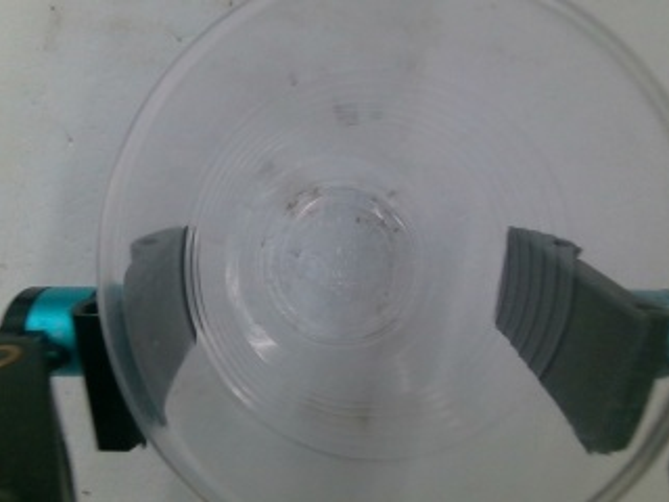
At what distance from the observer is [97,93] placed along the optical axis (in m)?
0.14

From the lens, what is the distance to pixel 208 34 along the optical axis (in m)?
0.14

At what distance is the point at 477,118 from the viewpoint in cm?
15.1

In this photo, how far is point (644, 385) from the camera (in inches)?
2.70

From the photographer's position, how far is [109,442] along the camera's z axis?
76 millimetres

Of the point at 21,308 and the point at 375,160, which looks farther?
the point at 375,160

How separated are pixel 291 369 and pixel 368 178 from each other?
0.07 metres

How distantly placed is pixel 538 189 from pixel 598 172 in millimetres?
21

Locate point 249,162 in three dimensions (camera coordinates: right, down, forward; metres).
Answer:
(-0.027, -0.028, 0.144)

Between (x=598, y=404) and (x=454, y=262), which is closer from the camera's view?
(x=598, y=404)

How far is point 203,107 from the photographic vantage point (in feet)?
0.47

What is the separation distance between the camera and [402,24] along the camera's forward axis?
150 millimetres

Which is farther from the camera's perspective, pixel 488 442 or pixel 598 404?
pixel 488 442

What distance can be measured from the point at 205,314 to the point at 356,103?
83mm

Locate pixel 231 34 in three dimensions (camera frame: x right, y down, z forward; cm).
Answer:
(-3.4, -7.0, 14.5)

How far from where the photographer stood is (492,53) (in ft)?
0.50

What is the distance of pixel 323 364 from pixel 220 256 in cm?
4.7

